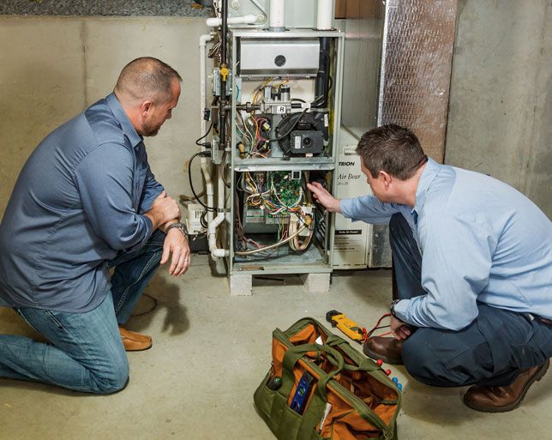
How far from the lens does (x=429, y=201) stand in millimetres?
2301

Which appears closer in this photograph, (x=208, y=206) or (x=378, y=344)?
(x=378, y=344)

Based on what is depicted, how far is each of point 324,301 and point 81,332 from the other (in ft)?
4.13

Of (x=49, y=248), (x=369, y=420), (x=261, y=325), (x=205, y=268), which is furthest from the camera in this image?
(x=205, y=268)

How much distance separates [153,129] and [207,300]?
3.37 ft

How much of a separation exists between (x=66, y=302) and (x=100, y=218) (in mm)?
348

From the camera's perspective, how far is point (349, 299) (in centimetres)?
338

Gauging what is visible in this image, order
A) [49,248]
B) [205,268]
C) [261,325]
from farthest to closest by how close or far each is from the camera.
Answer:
[205,268] → [261,325] → [49,248]

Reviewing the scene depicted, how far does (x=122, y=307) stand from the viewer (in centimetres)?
294

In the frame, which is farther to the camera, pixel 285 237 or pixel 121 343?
pixel 285 237

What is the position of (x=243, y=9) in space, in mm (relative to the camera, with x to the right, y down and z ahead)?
(-152, -966, 3236)

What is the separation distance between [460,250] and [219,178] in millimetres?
1574

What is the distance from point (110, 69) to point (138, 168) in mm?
1183

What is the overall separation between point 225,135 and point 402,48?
3.00 ft

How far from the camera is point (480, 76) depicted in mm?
3652

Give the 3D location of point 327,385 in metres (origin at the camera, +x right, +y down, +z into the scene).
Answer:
(0.16, 0.51, 2.16)

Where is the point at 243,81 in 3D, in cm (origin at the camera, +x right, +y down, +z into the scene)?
(-15, -63, 319)

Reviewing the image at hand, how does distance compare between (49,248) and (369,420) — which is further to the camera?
(49,248)

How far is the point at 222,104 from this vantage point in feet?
10.3

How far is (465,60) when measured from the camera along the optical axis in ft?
11.9

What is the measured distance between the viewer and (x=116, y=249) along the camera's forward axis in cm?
254

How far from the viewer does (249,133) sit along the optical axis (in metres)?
3.25

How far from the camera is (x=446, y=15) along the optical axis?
10.6ft
